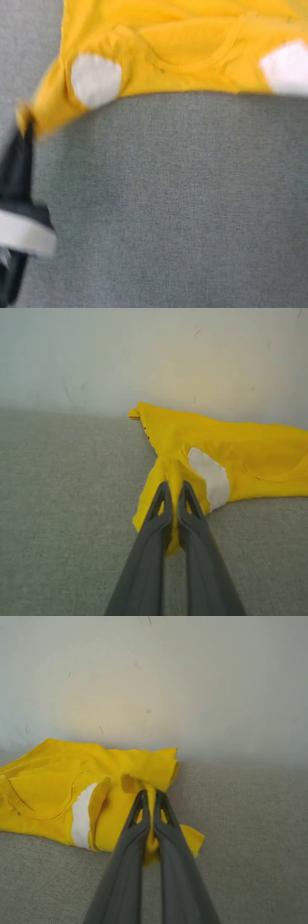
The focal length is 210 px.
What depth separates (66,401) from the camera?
0.454m

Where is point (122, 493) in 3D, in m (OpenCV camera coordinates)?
(-0.031, 0.032, 0.220)

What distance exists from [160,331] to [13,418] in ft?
0.882

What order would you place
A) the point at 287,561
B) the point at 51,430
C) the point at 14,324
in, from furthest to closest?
the point at 14,324 → the point at 51,430 → the point at 287,561

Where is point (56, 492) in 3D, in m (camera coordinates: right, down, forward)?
(-0.092, 0.029, 0.215)

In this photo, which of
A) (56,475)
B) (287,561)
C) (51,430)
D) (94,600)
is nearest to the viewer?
(94,600)

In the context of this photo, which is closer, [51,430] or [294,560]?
[294,560]

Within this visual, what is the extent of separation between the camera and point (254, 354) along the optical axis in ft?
1.276

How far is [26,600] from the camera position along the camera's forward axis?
0.148 m

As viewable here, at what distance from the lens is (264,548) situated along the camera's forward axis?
0.190m

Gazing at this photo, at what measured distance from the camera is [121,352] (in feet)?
1.273

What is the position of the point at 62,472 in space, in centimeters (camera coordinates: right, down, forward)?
(-9.4, 1.0, 23.6)

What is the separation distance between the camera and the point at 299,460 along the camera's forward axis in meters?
0.251

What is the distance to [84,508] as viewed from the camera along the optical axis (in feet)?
0.668

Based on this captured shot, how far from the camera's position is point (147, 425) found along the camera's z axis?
31.9 cm

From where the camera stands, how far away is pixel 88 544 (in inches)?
7.03

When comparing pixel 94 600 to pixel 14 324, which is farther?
pixel 14 324

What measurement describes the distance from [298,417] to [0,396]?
671mm

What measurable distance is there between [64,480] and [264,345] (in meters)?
0.417

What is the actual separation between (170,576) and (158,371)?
14.31 inches

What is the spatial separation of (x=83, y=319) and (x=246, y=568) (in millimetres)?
418

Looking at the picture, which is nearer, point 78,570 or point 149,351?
point 78,570

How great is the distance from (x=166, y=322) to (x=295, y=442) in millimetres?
287
